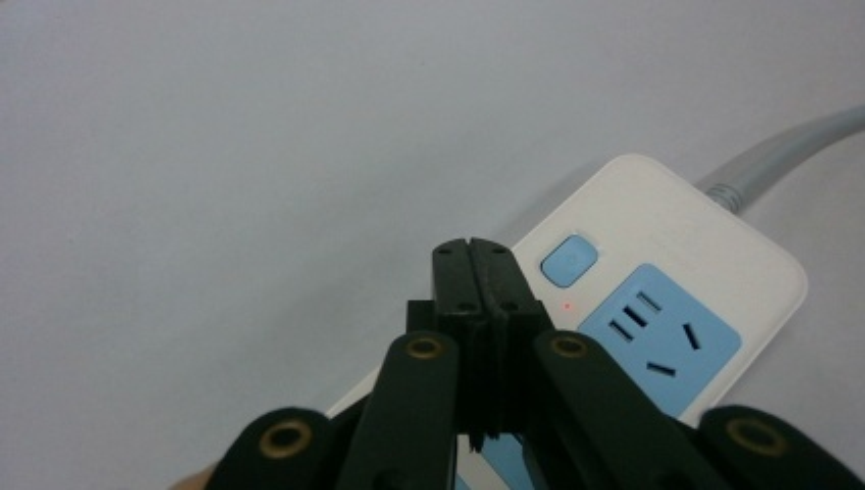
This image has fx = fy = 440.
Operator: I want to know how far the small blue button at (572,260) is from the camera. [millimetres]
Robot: About 141 mm
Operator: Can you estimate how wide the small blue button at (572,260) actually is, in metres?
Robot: About 0.011 m
